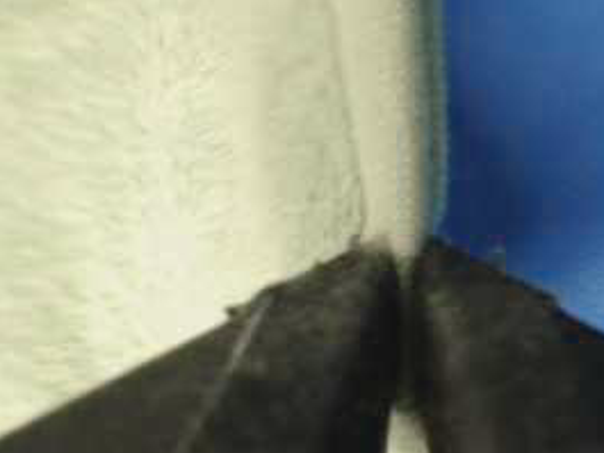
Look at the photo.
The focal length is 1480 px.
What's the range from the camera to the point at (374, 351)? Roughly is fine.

Around 0.13 m.

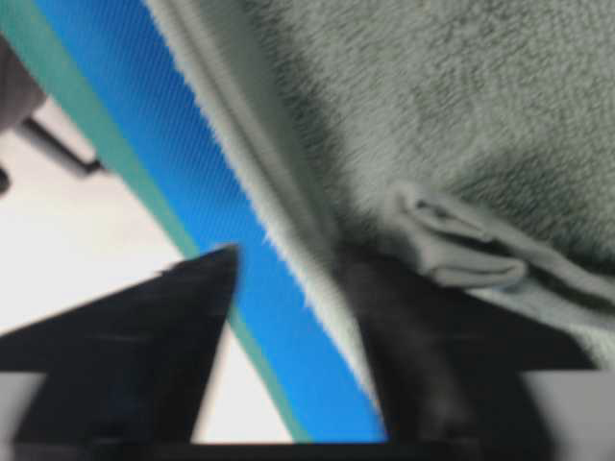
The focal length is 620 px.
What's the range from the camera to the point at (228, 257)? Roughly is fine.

Around 0.15 m.

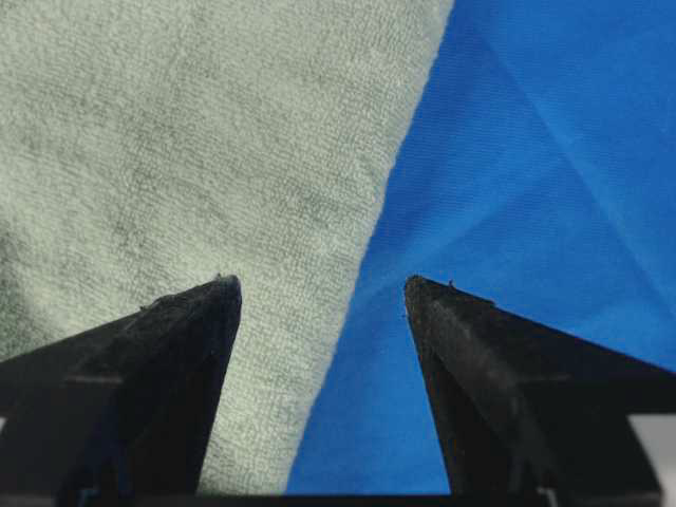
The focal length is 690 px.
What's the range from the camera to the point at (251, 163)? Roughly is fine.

Around 0.26 m.

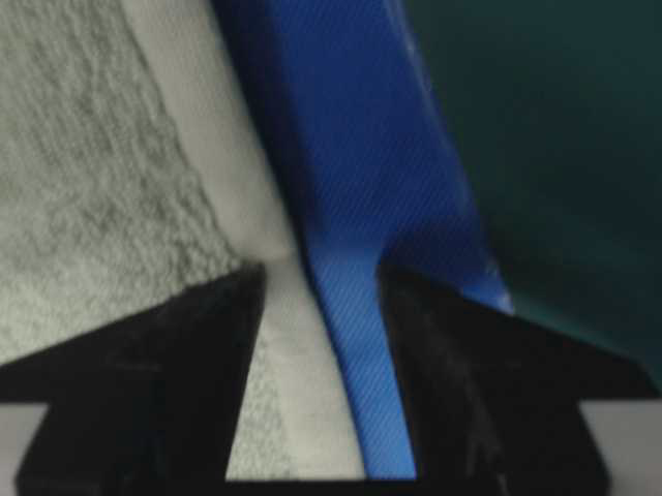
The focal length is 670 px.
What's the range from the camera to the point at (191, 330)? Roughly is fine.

Around 0.11 m.

